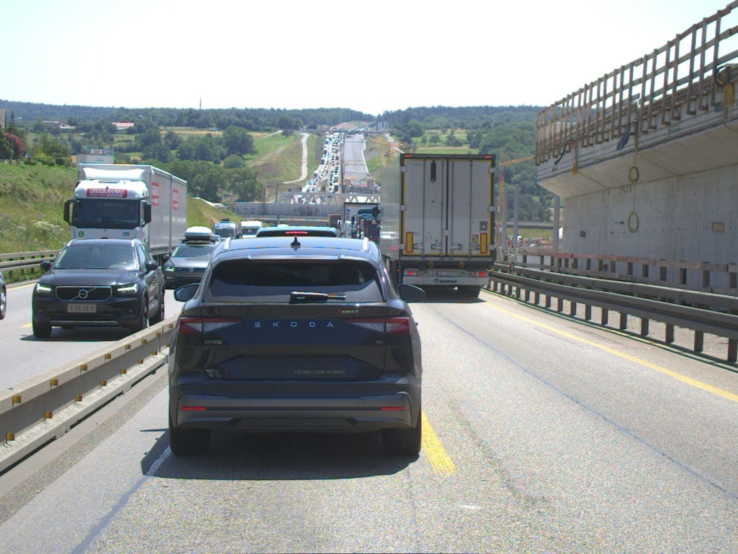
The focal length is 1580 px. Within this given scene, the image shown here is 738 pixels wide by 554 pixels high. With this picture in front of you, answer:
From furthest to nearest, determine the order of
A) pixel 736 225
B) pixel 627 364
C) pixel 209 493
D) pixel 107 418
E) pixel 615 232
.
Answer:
pixel 615 232
pixel 736 225
pixel 627 364
pixel 107 418
pixel 209 493

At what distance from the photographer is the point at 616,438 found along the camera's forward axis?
13.0 m

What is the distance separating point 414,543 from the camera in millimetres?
8264

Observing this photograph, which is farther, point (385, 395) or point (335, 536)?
point (385, 395)

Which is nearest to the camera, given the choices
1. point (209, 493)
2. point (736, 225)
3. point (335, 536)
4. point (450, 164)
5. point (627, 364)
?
point (335, 536)

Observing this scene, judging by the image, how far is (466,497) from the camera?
9.80 meters

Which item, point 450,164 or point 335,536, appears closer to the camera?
point 335,536

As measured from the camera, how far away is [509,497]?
9899 mm

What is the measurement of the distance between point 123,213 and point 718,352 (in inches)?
1416

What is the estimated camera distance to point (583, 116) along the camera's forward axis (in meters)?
53.0

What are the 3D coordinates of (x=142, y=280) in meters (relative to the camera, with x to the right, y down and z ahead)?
(-3.79, 0.05, 26.40)

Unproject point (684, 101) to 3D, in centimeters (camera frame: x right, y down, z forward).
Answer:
(765, -422, 3840)

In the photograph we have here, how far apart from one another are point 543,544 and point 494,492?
1702 mm

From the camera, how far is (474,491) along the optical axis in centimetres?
1007

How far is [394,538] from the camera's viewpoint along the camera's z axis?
840 cm

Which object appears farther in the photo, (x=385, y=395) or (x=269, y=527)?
(x=385, y=395)

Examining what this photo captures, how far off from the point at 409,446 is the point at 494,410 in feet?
14.8

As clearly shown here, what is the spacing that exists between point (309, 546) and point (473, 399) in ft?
26.5

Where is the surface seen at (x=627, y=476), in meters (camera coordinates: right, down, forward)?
(1.75, 1.35, 10.77)

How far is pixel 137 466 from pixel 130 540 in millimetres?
2717

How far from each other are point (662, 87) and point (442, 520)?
33416 millimetres

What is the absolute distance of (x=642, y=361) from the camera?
855 inches

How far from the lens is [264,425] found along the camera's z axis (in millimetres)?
10312
